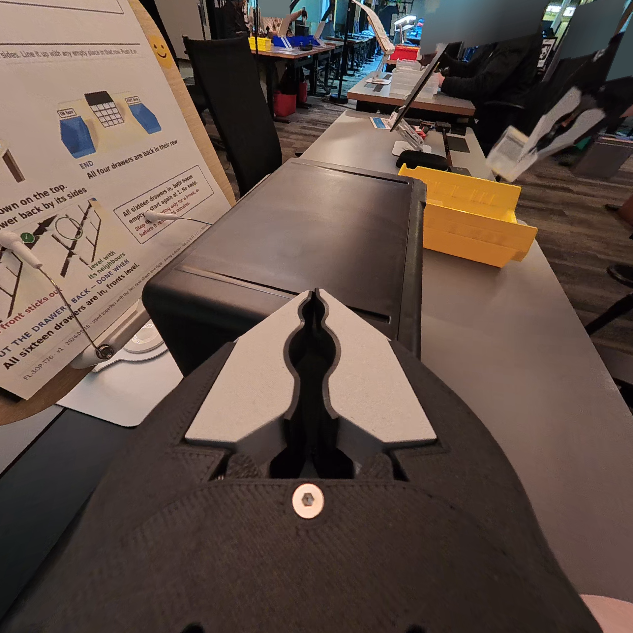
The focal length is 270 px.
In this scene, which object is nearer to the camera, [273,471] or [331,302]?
[331,302]

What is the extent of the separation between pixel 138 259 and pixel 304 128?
4332 millimetres

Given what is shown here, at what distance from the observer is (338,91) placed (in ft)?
15.791

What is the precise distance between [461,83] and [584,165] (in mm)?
2744

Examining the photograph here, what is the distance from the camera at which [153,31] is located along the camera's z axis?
0.261 m

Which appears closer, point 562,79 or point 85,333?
point 85,333

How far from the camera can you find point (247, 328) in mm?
149

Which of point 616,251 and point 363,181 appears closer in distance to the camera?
point 363,181

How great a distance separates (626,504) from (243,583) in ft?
1.491

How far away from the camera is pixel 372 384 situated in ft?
0.260

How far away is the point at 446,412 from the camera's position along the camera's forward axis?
7.1 centimetres

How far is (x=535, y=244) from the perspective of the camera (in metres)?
0.652

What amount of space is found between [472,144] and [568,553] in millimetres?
1627

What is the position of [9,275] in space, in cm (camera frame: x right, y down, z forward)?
(-19.6, -2.6, 17.0)

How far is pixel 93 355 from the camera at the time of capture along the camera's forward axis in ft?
0.657

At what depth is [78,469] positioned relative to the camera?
10.60 inches

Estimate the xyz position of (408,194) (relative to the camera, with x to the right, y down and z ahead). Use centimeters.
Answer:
(9.3, -12.3, 26.7)
